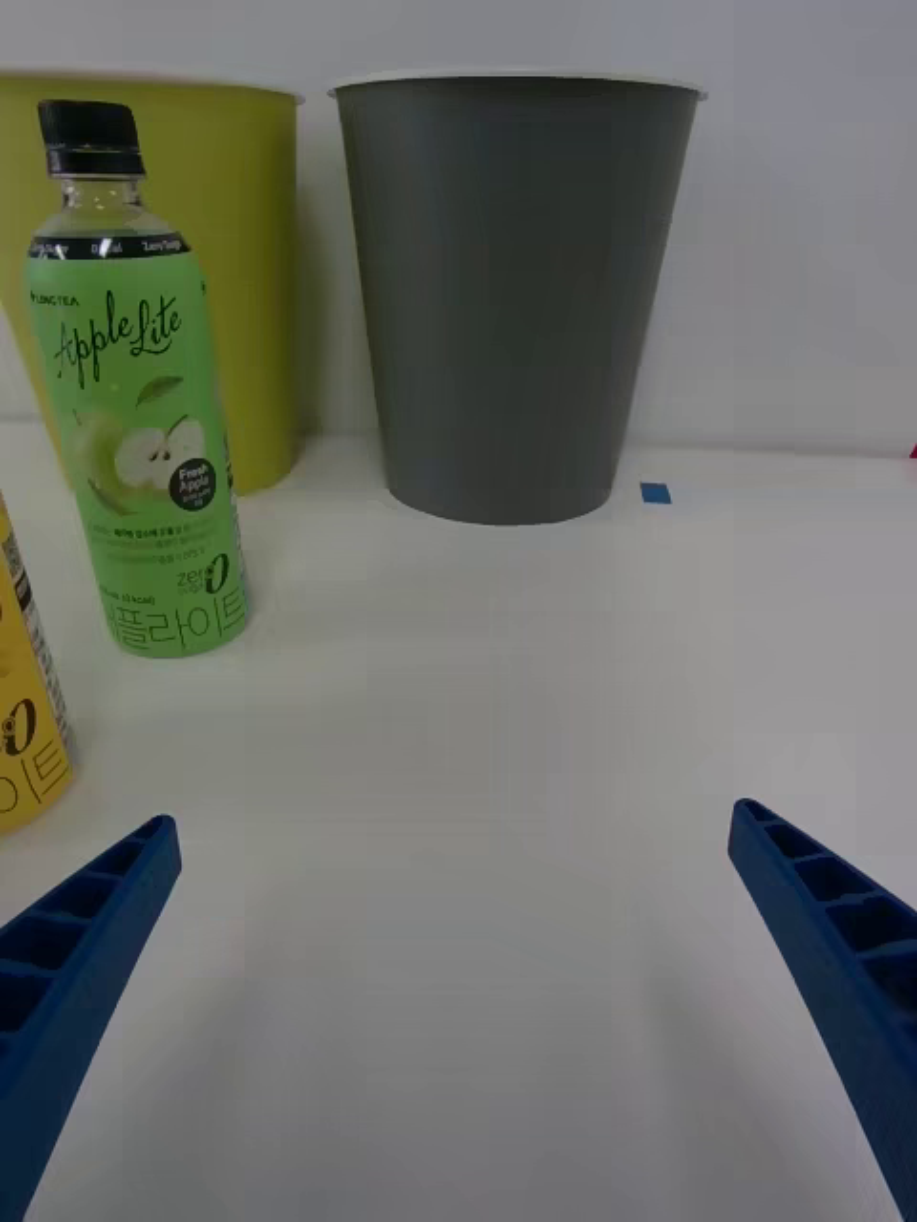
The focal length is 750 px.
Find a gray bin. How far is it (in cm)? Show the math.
Location: (511, 273)
Edges: (517, 75), (517, 524)
Apparent size = 524 − 75 = 449 px
Real size ≈ 23.0 cm
Distance from the camera = focal length × real size ÷ apparent size = 750 × 23.0 ÷ 449 = 38.4 cm
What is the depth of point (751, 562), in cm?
43.0
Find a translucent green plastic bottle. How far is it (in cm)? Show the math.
Location: (119, 319)
Edges: (90, 103), (168, 655)
Apparent size = √((168 − 90)² + (655 − 103)²) = 557 px
Real size ≈ 20.5 cm
Distance from the camera = focal length × real size ÷ apparent size = 750 × 20.5 ÷ 557 = 27.6 cm
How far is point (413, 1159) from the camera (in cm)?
16.5
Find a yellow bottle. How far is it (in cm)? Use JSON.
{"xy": [33, 718], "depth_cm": 23.6}
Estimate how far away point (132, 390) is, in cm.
27.1
